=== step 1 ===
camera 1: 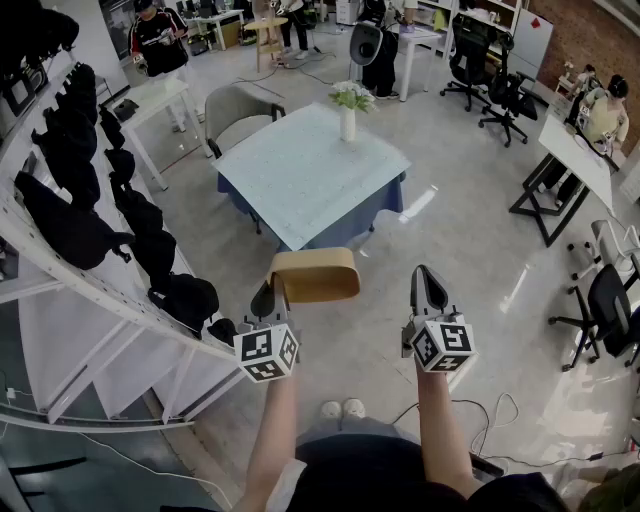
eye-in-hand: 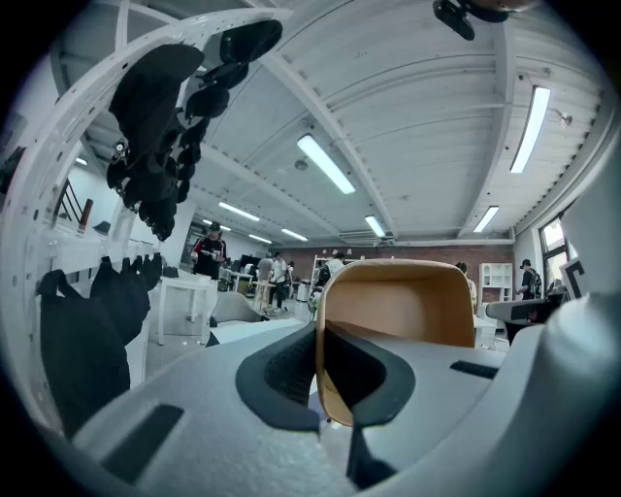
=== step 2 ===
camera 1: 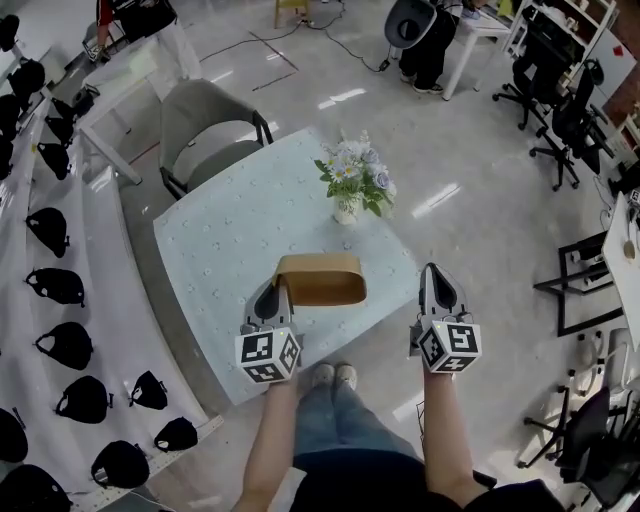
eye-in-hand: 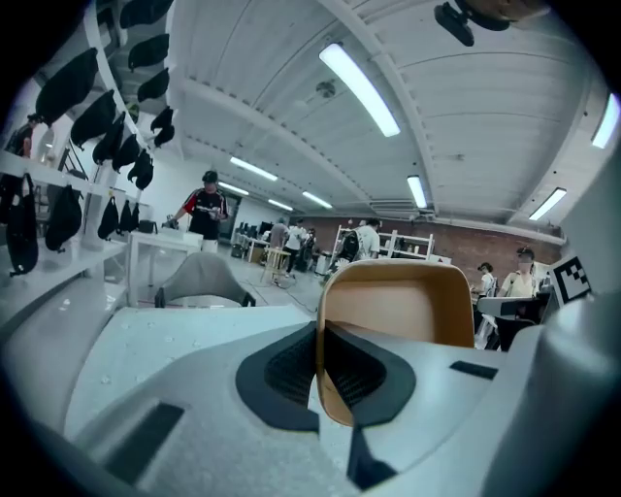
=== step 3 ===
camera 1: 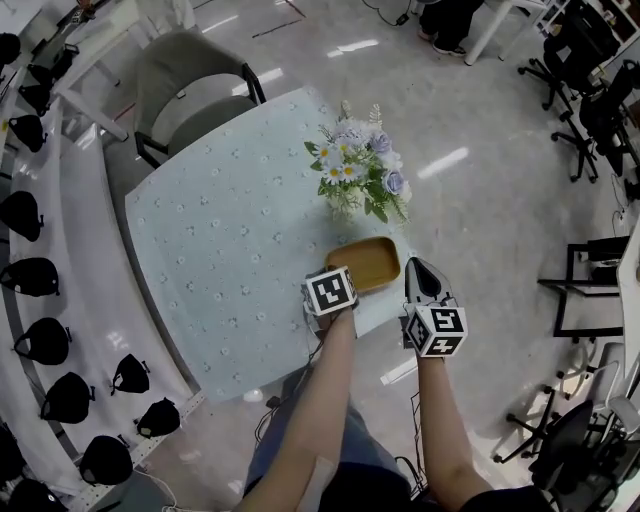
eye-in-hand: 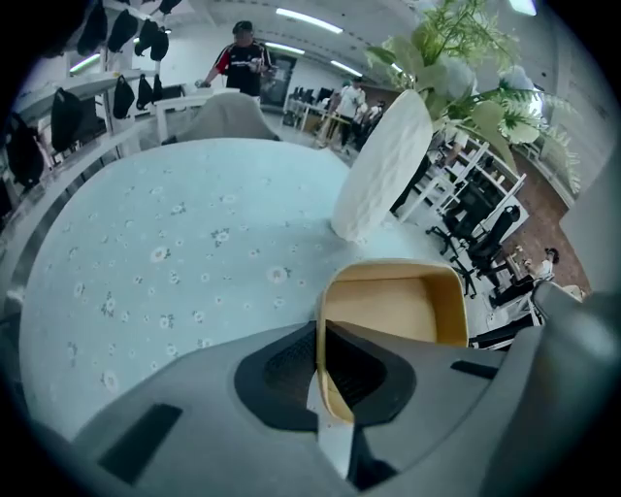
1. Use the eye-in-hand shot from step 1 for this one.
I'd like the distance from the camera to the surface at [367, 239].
15.2 feet from the camera.
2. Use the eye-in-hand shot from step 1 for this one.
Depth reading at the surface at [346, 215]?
About 12.6 feet from the camera.
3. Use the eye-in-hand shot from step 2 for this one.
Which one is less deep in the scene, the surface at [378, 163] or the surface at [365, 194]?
the surface at [378, 163]
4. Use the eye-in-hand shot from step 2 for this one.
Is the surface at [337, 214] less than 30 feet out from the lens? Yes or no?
yes
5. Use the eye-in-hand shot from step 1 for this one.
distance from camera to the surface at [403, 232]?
Approximately 13.7 feet.
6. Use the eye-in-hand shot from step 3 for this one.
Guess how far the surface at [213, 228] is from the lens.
About 0.5 feet from the camera.
